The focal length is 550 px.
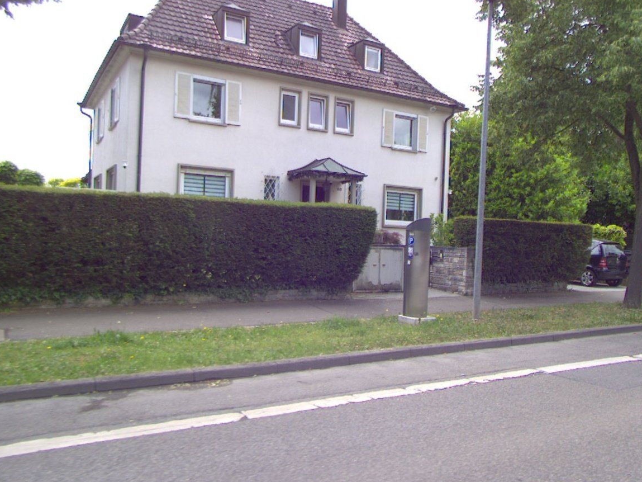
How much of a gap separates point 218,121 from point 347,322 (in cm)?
1086

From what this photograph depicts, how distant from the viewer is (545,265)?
630 inches

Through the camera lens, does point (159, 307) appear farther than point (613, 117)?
No

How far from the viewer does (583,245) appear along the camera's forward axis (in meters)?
16.7

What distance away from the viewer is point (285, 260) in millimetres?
11517

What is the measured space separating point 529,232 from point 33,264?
39.5 feet

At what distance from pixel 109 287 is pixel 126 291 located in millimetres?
305

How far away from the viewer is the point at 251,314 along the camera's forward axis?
9.83m

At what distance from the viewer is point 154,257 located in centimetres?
1025

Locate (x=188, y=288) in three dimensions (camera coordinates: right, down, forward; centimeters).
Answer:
(-260, 89, 1078)

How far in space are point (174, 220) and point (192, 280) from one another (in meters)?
1.28

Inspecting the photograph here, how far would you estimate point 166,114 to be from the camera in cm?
1732

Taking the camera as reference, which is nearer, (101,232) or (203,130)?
(101,232)

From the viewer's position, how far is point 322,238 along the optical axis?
1167cm

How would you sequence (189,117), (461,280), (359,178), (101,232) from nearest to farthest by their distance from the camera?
(101,232), (461,280), (189,117), (359,178)

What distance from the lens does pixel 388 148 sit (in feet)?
70.6

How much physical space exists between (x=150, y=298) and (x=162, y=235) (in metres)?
1.25

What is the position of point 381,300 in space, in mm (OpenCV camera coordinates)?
(1316, 1256, 12035)

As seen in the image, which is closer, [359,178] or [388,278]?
[388,278]

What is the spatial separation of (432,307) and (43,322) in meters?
7.29

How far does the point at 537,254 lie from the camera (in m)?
15.2

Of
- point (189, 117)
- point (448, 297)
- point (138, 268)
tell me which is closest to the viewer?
point (138, 268)

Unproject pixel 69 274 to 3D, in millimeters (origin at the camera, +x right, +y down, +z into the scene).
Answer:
(-4451, 577, 9710)
